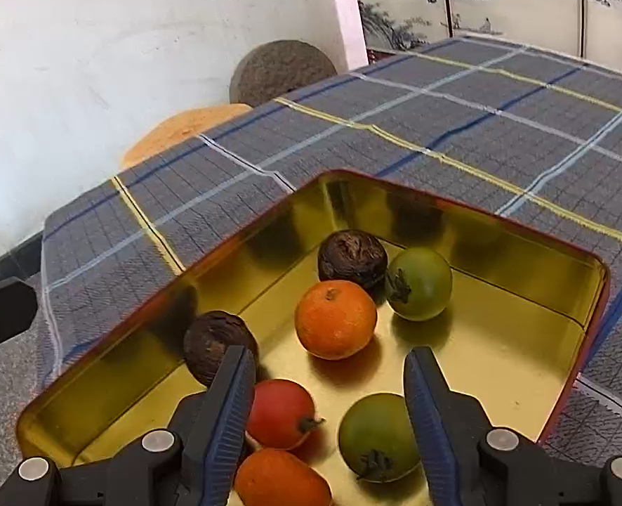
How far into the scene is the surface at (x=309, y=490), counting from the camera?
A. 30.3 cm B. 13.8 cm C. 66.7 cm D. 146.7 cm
B. 13.8 cm
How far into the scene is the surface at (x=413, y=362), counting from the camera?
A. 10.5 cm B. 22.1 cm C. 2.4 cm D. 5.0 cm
A. 10.5 cm
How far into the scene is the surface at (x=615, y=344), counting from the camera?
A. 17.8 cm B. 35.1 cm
A. 17.8 cm
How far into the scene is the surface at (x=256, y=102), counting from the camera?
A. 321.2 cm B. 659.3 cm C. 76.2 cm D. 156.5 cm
D. 156.5 cm
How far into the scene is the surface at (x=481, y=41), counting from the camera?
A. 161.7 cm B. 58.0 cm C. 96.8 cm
B. 58.0 cm
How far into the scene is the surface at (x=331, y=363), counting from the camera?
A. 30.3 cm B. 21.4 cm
B. 21.4 cm
